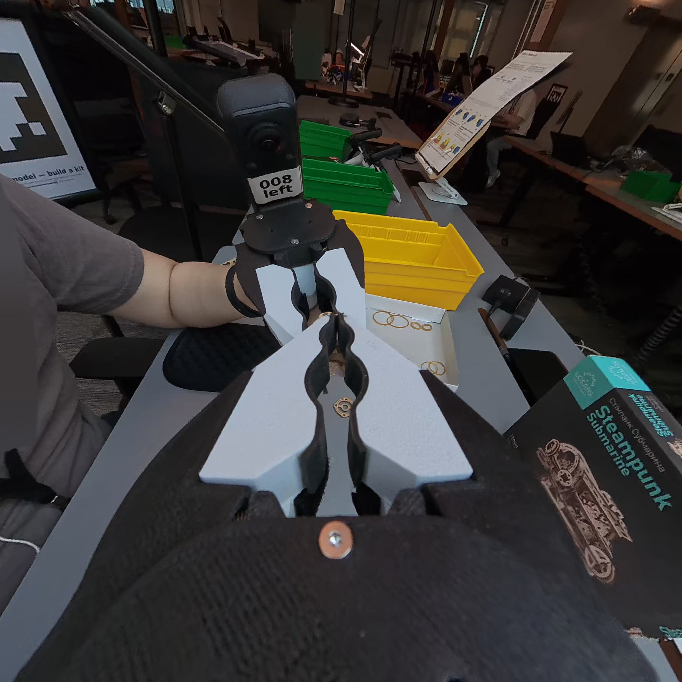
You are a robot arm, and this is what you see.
Operator: camera to the surface at (31, 90) distance pls
[centimetres]
Robot: 51.3 cm
Operator: Is the surface at (275, 323) or the surface at (40, 176) the nearer one?
Robot: the surface at (275, 323)
Operator: The surface at (586, 99) — depth? [centimetres]
Robot: 488.6 cm
Operator: distance from camera to the surface at (660, 78)? [centimetres]
Robot: 412.2 cm
Operator: I want to know how far the surface at (202, 503) is from the camera. [centimetres]
Robot: 5.9 cm
Operator: Give the depth of the surface at (60, 192) relative to the camera. [centimetres]
Robot: 60.9 cm
Operator: How far would I have to move to get from the surface at (660, 78) to the surface at (31, 90) in a straight line? [centimetres]
Robot: 712.4 cm
Operator: Please determine how far apart the surface at (40, 176) and the surface at (202, 503) are. [centimetres]
Robot: 85.3 cm
